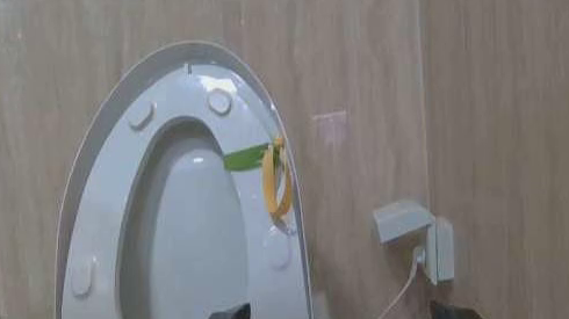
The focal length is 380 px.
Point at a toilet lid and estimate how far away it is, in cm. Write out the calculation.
Position in the image: (170, 239)
Opposite edges: (57, 248), (300, 222)
Size in pixels = √((300 − 57)² + (248 − 222)²) = 244 px
Real size ≈ 37.5 cm
Depth = focal length × real size / size in pixels = 380 × 37.5 / 244 = 58.4 cm
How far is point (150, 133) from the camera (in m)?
0.609
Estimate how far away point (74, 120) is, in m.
0.891
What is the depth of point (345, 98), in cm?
91.3
